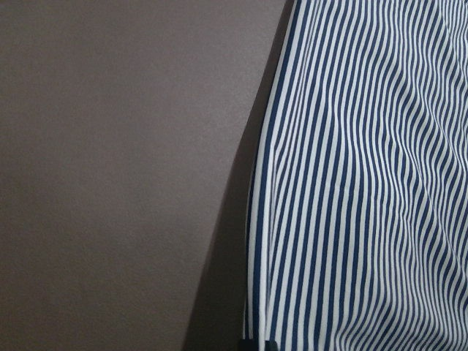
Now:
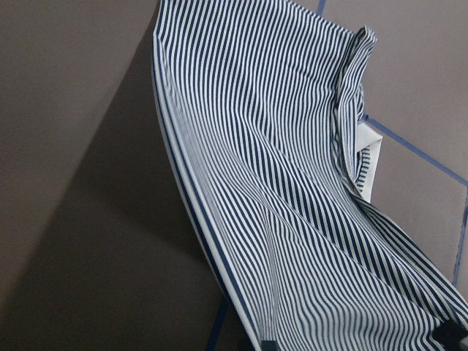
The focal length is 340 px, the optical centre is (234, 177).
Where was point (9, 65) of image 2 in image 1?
out of view
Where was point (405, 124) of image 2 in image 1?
out of view
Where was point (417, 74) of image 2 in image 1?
out of view
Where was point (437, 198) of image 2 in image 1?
out of view
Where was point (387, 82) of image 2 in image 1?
out of view
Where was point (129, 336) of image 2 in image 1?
out of view
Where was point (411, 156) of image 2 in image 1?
out of view
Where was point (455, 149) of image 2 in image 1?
out of view
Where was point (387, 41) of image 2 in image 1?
out of view
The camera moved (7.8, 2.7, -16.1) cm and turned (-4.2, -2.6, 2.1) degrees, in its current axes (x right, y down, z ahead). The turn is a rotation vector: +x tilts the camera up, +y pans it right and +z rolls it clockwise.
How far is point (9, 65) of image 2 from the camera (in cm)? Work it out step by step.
Same point in image 1: out of view, so can't triangulate
Depth by eye ≈ 28.7 cm
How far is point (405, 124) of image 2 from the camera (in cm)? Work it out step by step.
Same point in image 1: out of view, so can't triangulate
Depth by eye ≈ 51.2 cm
